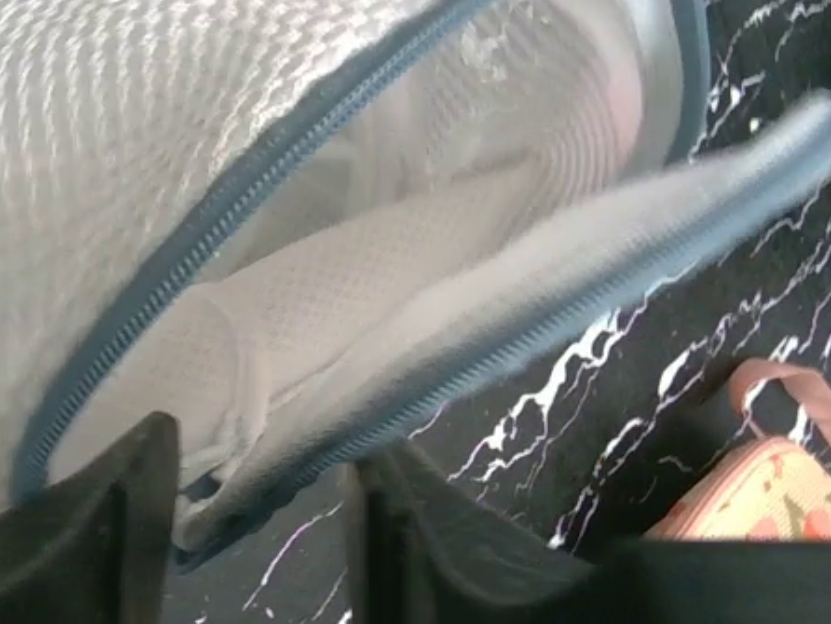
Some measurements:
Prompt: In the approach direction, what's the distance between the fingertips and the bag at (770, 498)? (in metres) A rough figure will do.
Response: 0.08 m

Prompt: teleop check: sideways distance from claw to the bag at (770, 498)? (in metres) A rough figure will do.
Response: 0.21 m right

